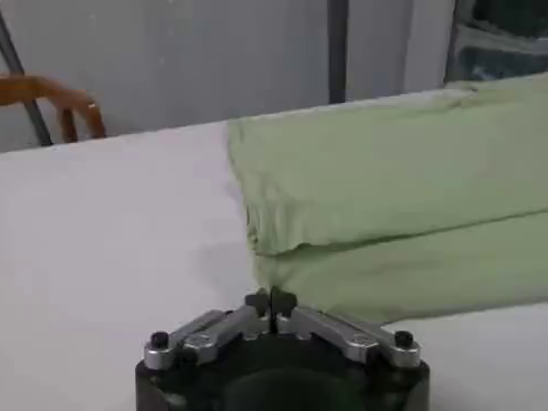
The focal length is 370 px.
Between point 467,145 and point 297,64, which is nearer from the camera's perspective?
point 467,145

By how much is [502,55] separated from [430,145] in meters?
0.937

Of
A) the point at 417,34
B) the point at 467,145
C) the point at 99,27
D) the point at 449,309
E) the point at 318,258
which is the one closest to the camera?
the point at 449,309

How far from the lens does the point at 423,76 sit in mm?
1479

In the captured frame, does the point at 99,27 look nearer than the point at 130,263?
No

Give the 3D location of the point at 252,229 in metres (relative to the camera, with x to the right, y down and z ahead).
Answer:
(-0.017, 0.018, 0.281)

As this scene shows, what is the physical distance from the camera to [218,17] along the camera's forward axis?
1343 mm

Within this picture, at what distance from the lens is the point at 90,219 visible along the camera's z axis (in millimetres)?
303

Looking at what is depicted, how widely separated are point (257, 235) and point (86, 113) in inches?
32.85

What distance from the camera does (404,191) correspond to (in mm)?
311

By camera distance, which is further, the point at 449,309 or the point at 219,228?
the point at 219,228

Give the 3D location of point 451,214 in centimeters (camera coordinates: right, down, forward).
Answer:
(13.1, 0.7, 28.3)

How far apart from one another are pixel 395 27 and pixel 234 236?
1.499 meters

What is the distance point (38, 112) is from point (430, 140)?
1.480 m

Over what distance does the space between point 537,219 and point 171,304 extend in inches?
10.31

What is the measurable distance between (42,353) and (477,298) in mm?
250

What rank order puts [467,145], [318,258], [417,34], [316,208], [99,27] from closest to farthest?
[318,258], [316,208], [467,145], [99,27], [417,34]

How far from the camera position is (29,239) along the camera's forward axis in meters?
0.286

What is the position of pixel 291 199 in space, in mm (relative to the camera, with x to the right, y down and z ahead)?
(14, -5, 311)

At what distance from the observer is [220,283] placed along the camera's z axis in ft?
0.779

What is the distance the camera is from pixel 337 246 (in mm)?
264

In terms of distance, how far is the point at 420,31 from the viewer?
143.7cm

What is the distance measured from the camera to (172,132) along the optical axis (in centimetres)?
43.9
